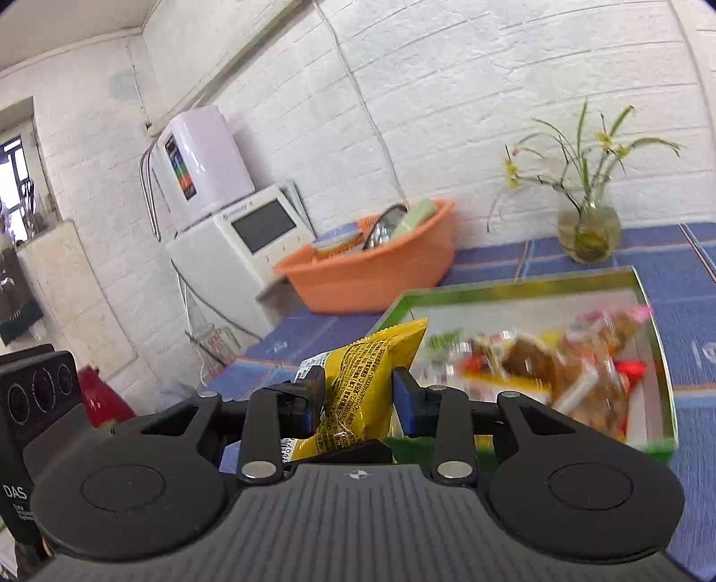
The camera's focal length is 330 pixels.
Work out how far the white appliance at <242, 242> is from the camera's viewpoint. 73.0 centimetres.
Guess how far the box at <515, 287> is from the lens. 32.6 centimetres.
Please compute the straight-line distance between the point at <614, 276> and the box at <515, 287>. 11.1 centimetres.
How far does the camera sit from the orange basin at <372, 278>? 49.8 centimetres.
How far is it from the white appliance at <242, 242> over to the point at <184, 286>? 46.9 centimetres.
How far is the point at <349, 165> from me, looking through this camera? 72.3 centimetres.
